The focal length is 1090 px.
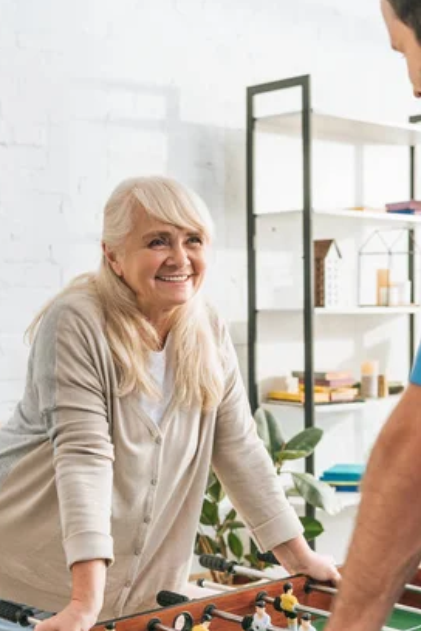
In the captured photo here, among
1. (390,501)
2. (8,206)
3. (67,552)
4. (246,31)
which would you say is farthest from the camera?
(246,31)

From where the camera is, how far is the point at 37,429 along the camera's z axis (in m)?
2.16

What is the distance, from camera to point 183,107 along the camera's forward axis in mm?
4595

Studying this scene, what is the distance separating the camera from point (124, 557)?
213 cm

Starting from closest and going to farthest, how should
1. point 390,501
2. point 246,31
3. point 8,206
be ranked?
point 390,501
point 8,206
point 246,31

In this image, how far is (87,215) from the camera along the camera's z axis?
165 inches

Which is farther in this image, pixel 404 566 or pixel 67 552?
pixel 67 552

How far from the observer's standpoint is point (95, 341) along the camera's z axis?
2097 mm

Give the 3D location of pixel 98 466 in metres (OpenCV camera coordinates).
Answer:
(-0.20, 0.27, 1.96)

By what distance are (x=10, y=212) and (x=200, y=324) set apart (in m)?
1.82

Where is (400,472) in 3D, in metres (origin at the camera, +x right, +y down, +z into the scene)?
(0.19, 0.15, 1.06)

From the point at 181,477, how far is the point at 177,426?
111 millimetres

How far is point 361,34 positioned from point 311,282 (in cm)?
151

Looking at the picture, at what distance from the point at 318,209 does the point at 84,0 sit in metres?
1.31

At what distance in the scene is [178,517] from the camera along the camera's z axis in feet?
7.37

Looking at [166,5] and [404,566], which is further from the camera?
[166,5]

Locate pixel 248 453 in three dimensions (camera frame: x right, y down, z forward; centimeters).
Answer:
(8, 30, 232)

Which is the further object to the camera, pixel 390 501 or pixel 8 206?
pixel 8 206

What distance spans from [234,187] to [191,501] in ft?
9.01

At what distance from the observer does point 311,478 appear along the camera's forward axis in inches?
164

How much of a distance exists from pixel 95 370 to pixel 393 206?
343cm

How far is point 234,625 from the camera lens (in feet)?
6.28

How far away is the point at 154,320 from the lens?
2284mm
